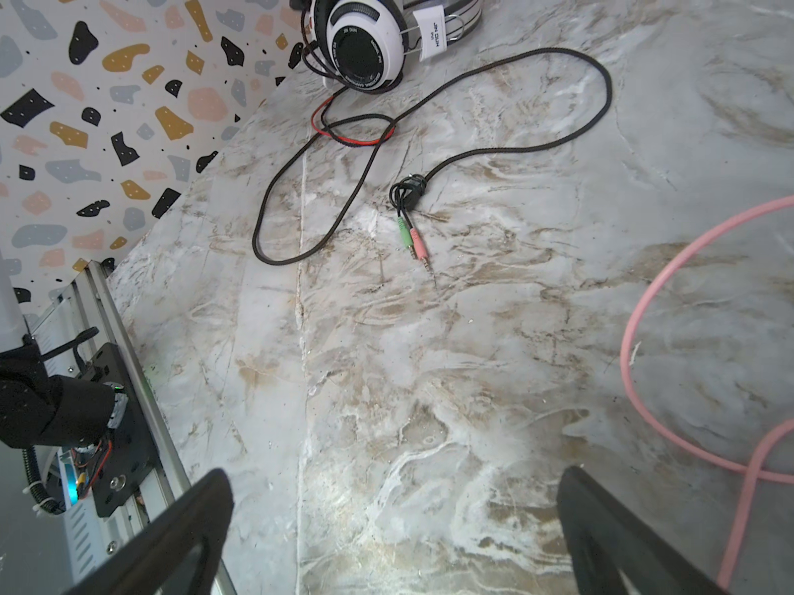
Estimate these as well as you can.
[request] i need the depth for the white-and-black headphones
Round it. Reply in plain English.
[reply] 37 centimetres from the camera.
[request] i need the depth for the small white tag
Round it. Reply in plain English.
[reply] 39 centimetres from the camera.
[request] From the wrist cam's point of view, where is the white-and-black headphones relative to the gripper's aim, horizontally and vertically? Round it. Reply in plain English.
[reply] Needs 3 centimetres left and 17 centimetres up to point at the white-and-black headphones.
